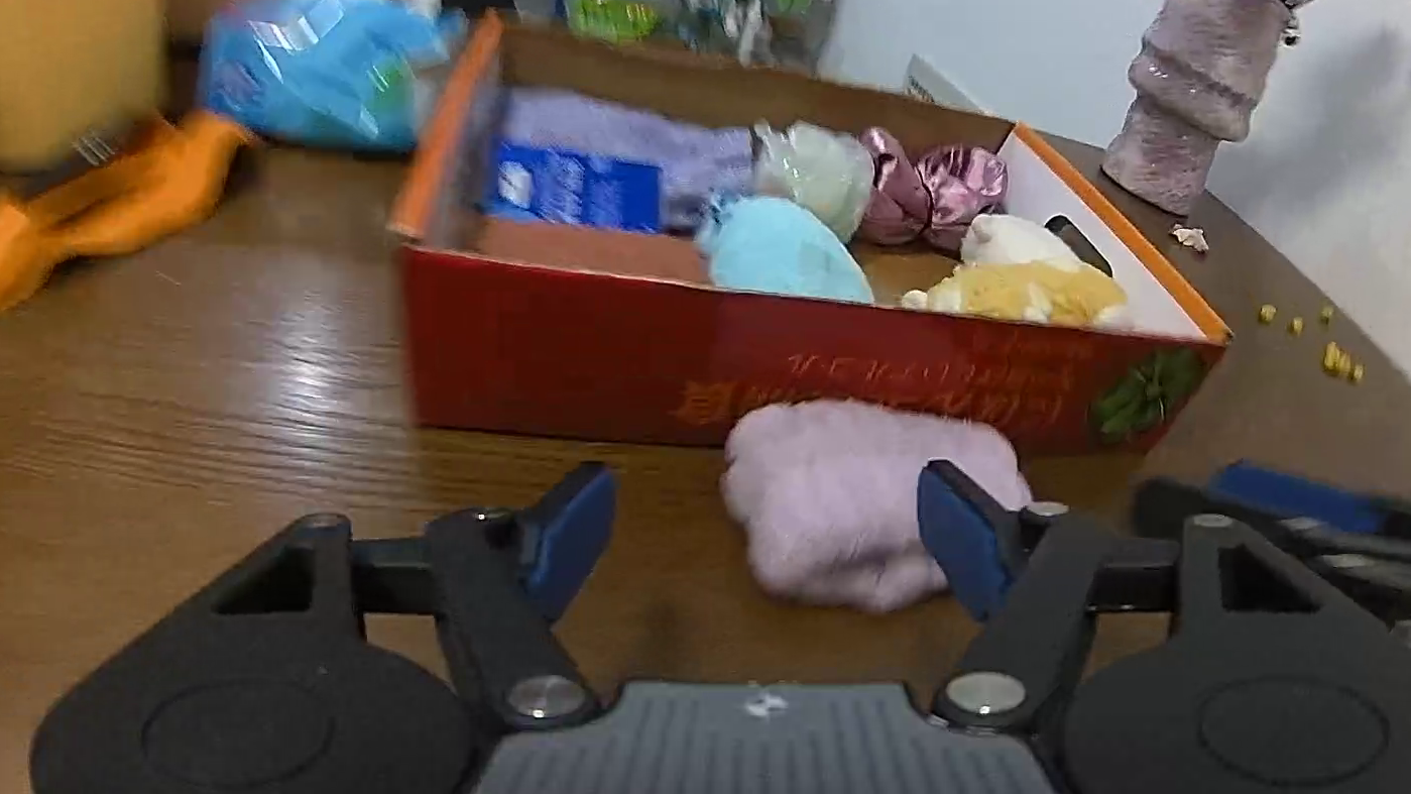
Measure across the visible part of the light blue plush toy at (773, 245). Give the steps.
True span ≈ 6.1 cm
Opposite edges: (697, 237), (849, 253)
Apparent span = √((849 - 697)² + (253 - 237)²) = 153 px
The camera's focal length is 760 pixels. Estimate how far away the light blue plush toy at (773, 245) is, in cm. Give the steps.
Depth = focal length × true span / apparent span = 760 × 6.1 / 153 = 30.3 cm
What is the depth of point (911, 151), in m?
0.455
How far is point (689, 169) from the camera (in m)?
0.363
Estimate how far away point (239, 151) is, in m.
0.318
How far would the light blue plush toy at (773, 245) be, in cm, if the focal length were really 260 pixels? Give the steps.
Depth = focal length × true span / apparent span = 260 × 6.1 / 153 = 10.4 cm
